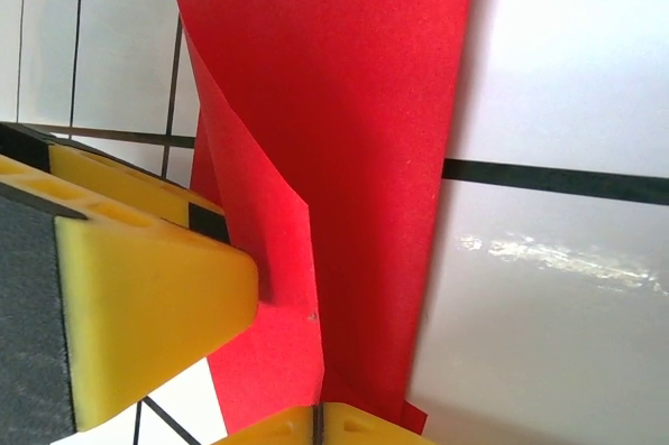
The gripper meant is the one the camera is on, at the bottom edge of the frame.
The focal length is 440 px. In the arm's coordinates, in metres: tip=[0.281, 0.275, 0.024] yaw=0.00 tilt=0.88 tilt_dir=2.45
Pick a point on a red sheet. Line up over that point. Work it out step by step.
Red sheet: pixel (326, 89)
Spot straight below the gripper: (360, 415)
Gap right in the image ≈ 0.000 m
Gap up in the image ≈ 0.075 m
Image right, in the arm's axes = (cos(yaw), sin(yaw)) = (cos(0.00), sin(0.00)) = (1.000, 0.000)
Image up, in the arm's axes = (-sin(yaw), cos(yaw)) = (0.000, 1.000)
Move = gap right × image right + gap up × image up = 0.000 × (1.000, 0.000) + 0.075 × (0.000, 1.000) = (0.000, 0.075) m
New position = tip + move = (0.281, 0.275) + (0.000, 0.075) = (0.281, 0.350) m
Distance to move = √(0.000² + 0.075²) = 0.075 m
Lined up before moving (within 0.02 m)? 0.075 ≥ 0.02, so no
